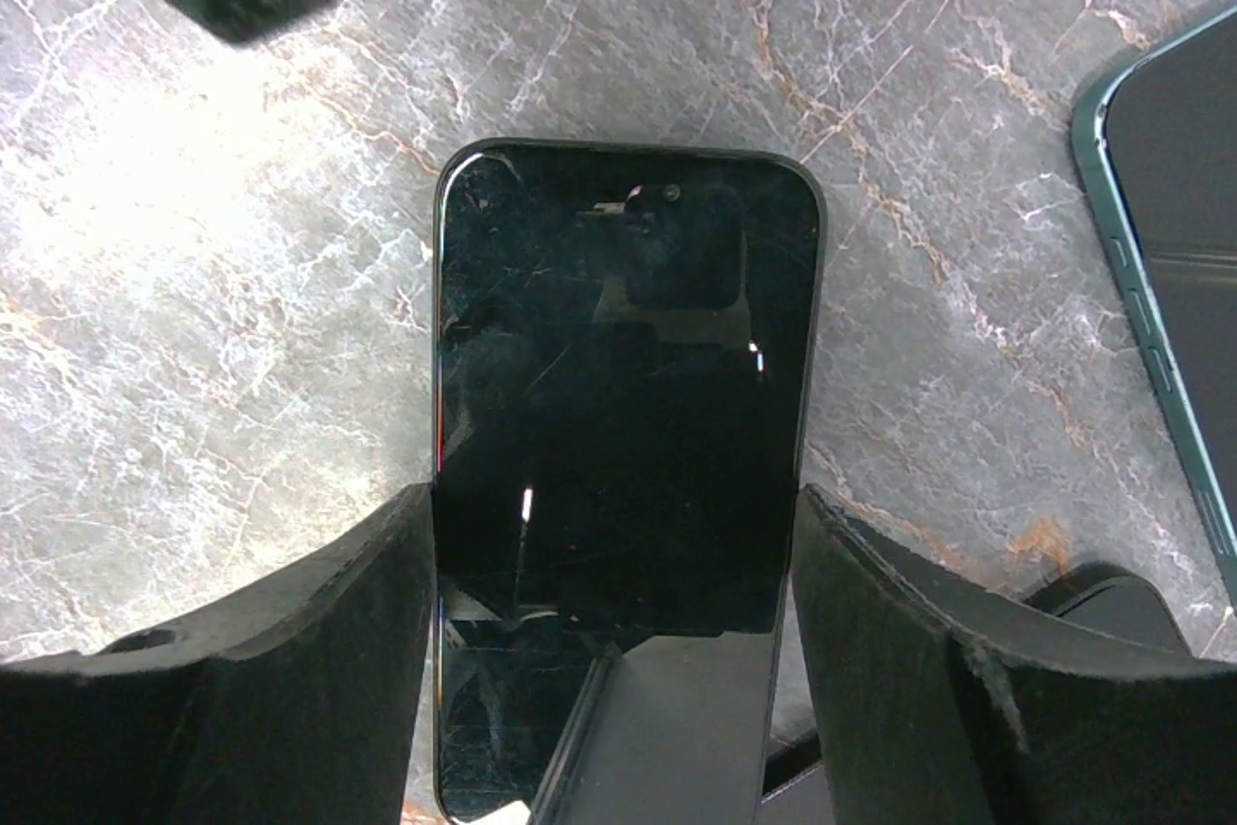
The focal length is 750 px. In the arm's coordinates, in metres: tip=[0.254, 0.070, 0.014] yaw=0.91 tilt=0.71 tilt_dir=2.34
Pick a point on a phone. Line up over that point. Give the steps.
Phone: at (631, 253)
Spot straight below the gripper: (617, 498)
Error right in the picture ≈ 0.001 m
Error up in the picture ≈ 0.048 m
Picture right, in the arm's axes = (cos(yaw), sin(yaw)) = (cos(0.91), sin(0.91)) = (0.614, 0.790)
Picture up, in the arm's axes = (-sin(yaw), cos(yaw)) = (-0.790, 0.614)
Move = error right × picture right + error up × picture up = 0.001 × (0.614, 0.790) + 0.048 × (-0.790, 0.614) = (-0.037, 0.030) m
New position = tip + move = (0.254, 0.070) + (-0.037, 0.030) = (0.217, 0.100) m
Length of the move = √((-0.037)² + 0.030²) = 0.048 m
Lined up already (within 0.02 m)? 0.048 ≥ 0.02, so no
